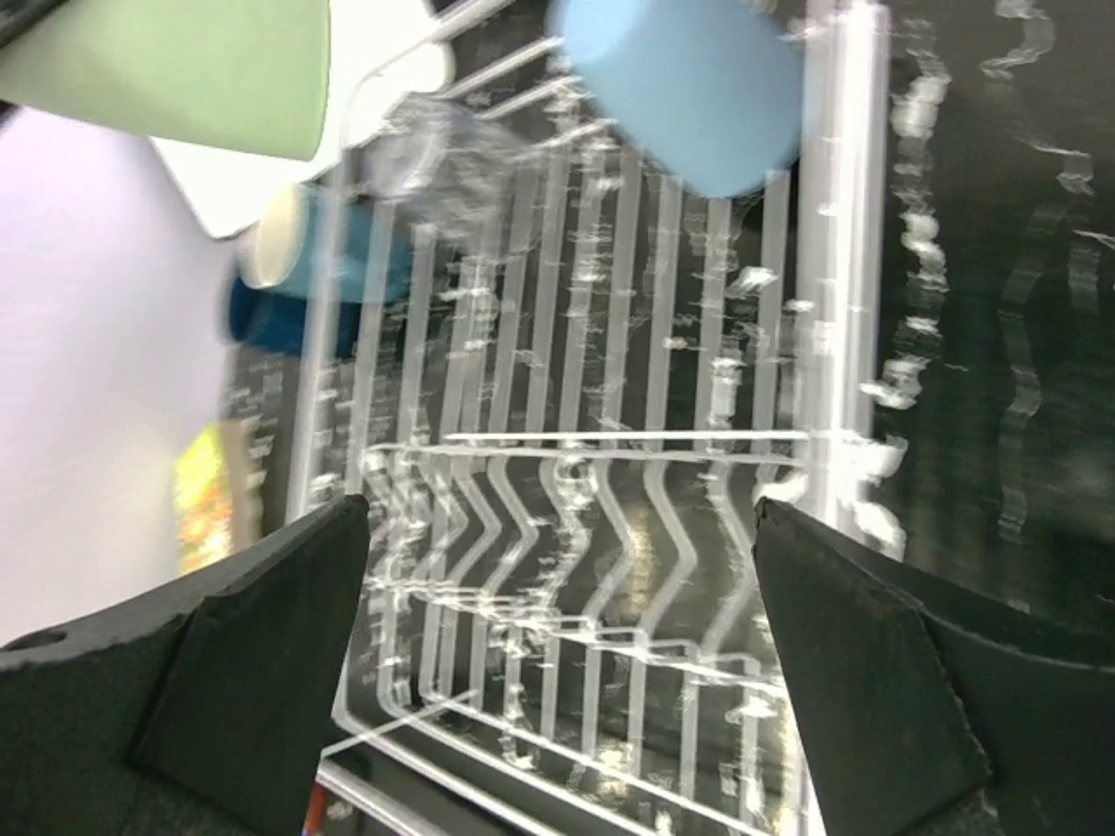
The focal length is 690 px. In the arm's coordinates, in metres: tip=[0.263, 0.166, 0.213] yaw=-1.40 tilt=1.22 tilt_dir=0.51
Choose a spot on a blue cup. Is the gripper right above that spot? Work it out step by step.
Blue cup: pixel (699, 79)
Going straight down, the gripper lands at: (871, 540)
Offset right in the picture: about -0.014 m
Offset up in the picture: about 0.178 m
Picture right, in the arm's axes = (cos(yaw), sin(yaw)) = (cos(-1.40), sin(-1.40)) = (0.170, -0.985)
Picture up, in the arm's axes = (-sin(yaw), cos(yaw)) = (0.985, 0.170)
Move = offset right * picture right + offset up * picture up = -0.014 * (0.170, -0.985) + 0.178 * (0.985, 0.170) = (0.173, 0.044) m
Target = tip + move = (0.263, 0.166) + (0.173, 0.044) = (0.436, 0.210) m
Length of the move = sqrt(0.173^2 + 0.044^2) = 0.179 m
Lined up (within 0.02 m)? 0.179 >= 0.02, so no
